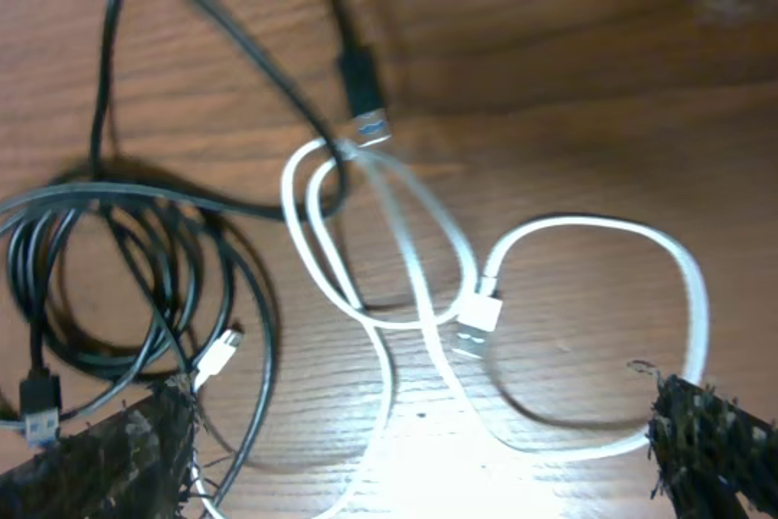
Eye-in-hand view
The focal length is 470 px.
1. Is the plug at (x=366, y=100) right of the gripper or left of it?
Left.
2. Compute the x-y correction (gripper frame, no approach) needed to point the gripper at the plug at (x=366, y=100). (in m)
0.021 metres left; 0.049 metres up.
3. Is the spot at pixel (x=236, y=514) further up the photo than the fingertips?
No.
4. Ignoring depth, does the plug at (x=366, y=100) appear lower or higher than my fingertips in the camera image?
Higher.
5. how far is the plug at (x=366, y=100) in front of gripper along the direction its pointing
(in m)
0.144 metres.
